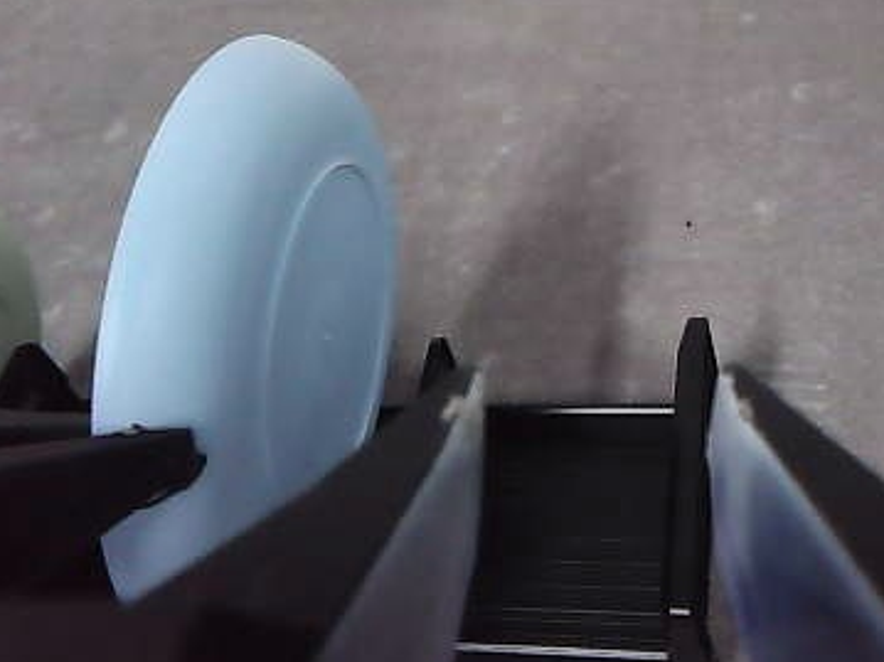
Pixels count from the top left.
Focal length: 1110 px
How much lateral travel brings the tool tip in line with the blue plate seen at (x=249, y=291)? Left: 10.3 centimeters
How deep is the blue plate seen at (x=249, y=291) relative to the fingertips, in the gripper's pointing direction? 18.7 centimeters
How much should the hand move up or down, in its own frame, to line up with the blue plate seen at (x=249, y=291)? Down: 7.6 centimeters
